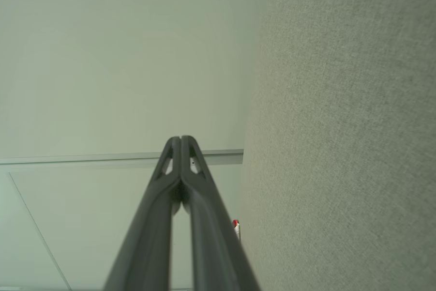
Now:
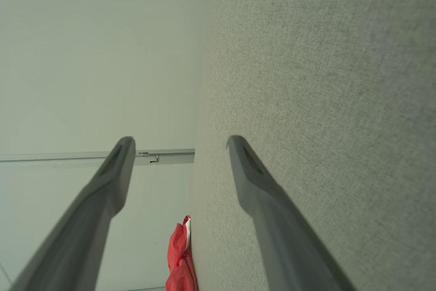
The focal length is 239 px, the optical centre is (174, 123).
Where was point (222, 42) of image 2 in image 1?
[283, 38]
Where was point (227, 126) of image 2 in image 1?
[293, 130]
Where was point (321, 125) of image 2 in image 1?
out of view
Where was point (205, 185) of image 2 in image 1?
[261, 192]
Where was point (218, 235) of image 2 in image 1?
[280, 247]
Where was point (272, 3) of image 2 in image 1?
out of view
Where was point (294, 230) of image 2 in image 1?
on the gripper
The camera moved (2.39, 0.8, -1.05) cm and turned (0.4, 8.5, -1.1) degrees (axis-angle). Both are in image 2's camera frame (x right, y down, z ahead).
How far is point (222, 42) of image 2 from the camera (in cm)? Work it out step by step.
Match in image 1: (283, 38)
Lens distortion: small
Corrected for the turn = (283, 38) rotated by (-0.4, -8.5, 1.1) degrees = (244, 46)
Shift in x = 244 - 222 = 22 px
Pixels from centre = 244 - 174 = 70 px
Depth = (focal length × move right - pixels from centre × move ahead) / shift = (239 × 2.39 - 70 × (-1.05)) / 22 = (571.21 - (-73.5)) / 22 = 644.71 / 22 = 29.3 cm
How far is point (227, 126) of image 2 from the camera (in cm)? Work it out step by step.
Match in image 1: (293, 130)
Lens distortion: small
Corrected for the turn = (293, 130) rotated by (-0.4, -8.5, 1.1) degrees = (251, 133)
Shift in x = 251 - 227 = 24 px
Pixels from centre = 251 - 174 = 77 px
Depth = (focal length × move right - pixels from centre × move ahead) / shift = (239 × 2.39 - 77 × (-1.05)) / 24 = (571.21 - (-80.85)) / 24 = 652.06 / 24 = 27.2 cm
